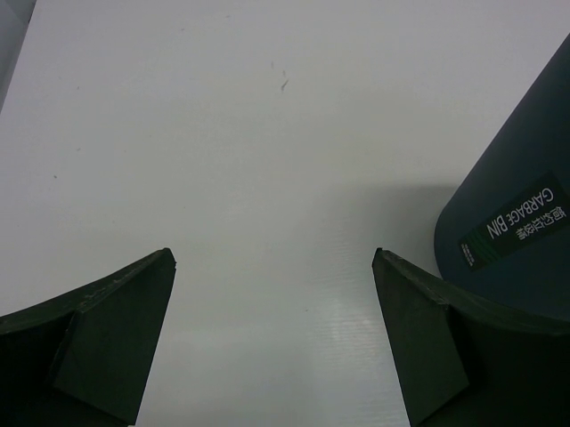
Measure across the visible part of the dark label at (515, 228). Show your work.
Actual span ~ 2.6 cm
Edge pixels: (502, 207), (527, 245)
Span in pixels = sqrt((527 - 502)**2 + (245 - 207)**2) = 45 px
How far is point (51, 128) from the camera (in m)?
0.413
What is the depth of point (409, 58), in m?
0.440
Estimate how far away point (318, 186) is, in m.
0.366
